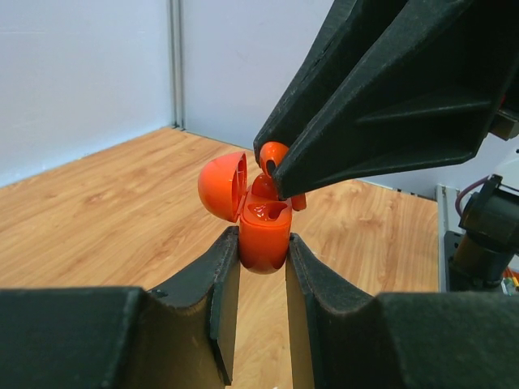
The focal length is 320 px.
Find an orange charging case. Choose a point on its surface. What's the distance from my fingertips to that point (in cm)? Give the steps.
Where the fingertips would meet: pixel (262, 236), depth ≈ 14.9 cm
Orange charging case: pixel (265, 216), depth ≈ 11.9 cm
Forward = object depth - fingertip depth = 11.9 - 14.9 = -3.0 cm
Right of the fingertips ≈ 0.1 cm
Down from the fingertips ≈ -1.1 cm
Straight-line distance = √(forward² + right² + down²) = √((-3.0)² + 0.1² + (-1.1)²) = 3.2 cm
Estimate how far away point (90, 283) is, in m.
0.385
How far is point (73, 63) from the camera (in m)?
0.627
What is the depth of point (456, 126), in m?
0.123
